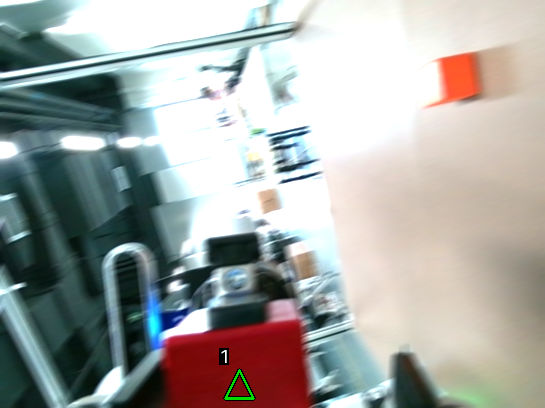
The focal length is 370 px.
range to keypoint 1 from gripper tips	35 mm
